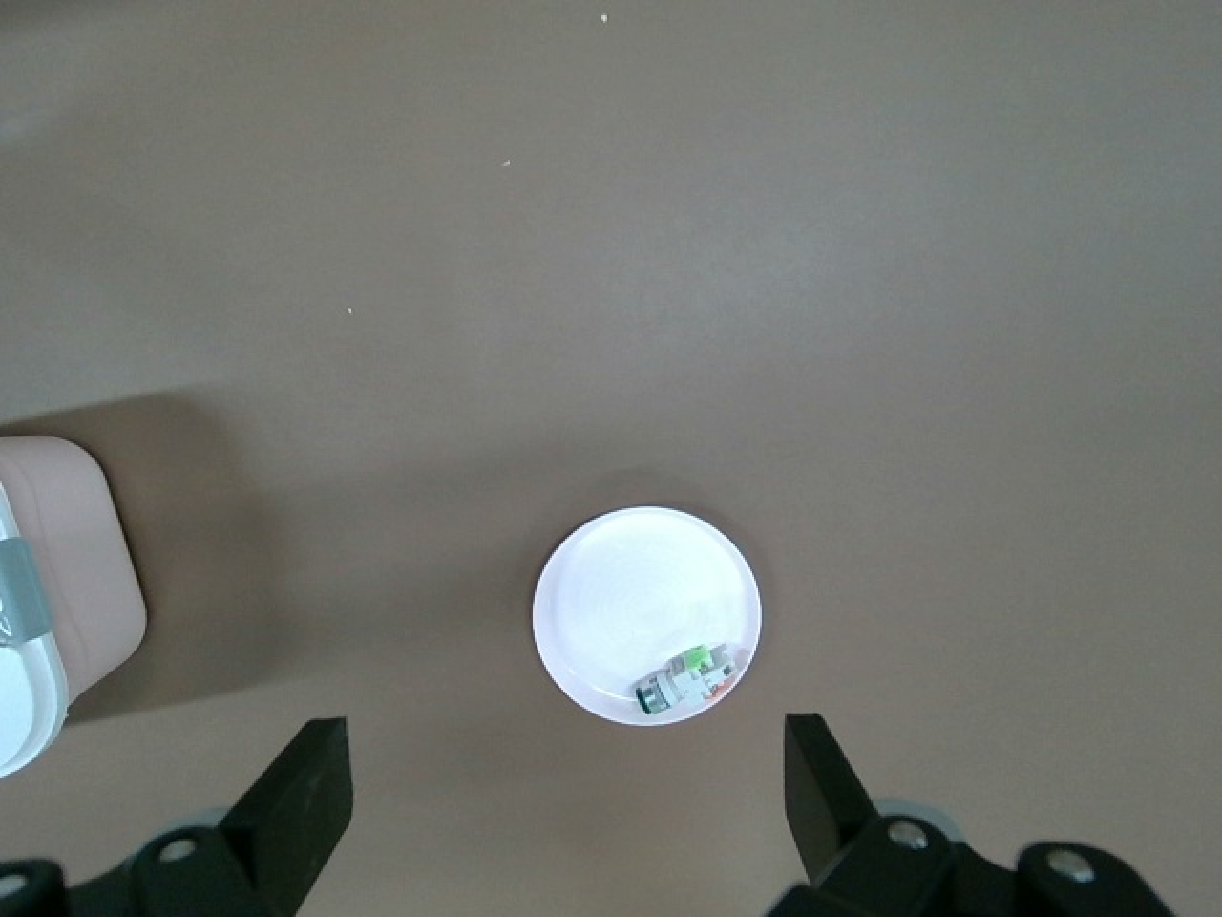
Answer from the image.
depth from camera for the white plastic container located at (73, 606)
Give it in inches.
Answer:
20.4 in
